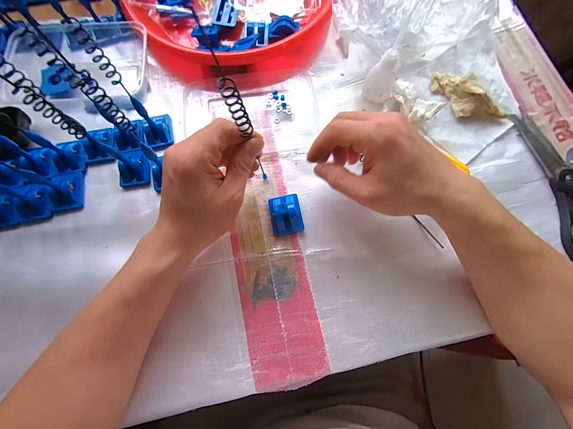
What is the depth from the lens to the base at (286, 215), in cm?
28.3
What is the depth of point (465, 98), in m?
0.300
